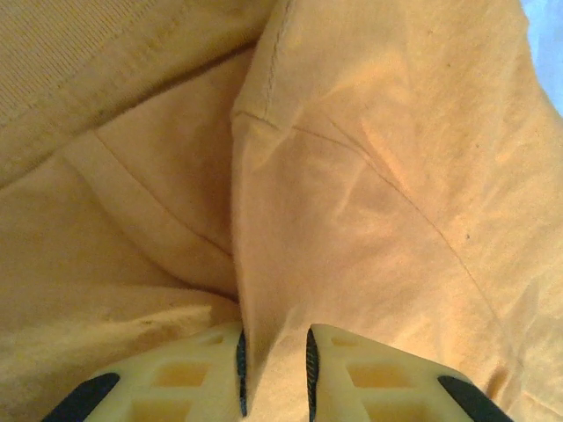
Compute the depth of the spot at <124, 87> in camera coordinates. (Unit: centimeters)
7.9 cm
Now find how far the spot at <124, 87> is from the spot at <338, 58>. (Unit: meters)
0.055 m
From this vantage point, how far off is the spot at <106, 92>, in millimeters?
78 mm
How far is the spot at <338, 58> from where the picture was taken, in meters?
0.093 m
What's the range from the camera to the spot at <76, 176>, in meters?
0.080 m
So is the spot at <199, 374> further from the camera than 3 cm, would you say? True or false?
true
